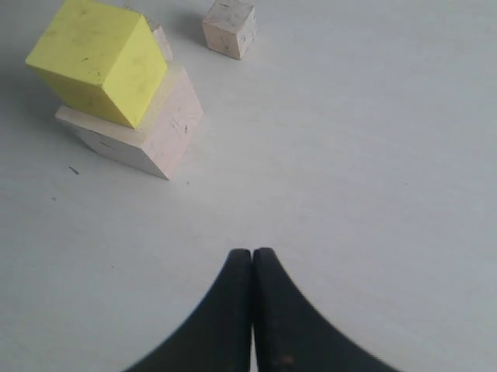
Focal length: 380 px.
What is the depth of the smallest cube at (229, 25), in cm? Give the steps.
Actual size ≈ 5.7 cm
Edge pixels: (206, 16), (255, 36)
Apparent size = √((255 − 206)² + (36 − 16)²) = 53 px
Distance from the camera = focal length × actual size ÷ apparent size = 380 × 5.7 ÷ 53 = 40.9 cm
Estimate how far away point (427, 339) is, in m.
0.298
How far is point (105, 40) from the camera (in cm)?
25.2
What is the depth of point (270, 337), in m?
0.070
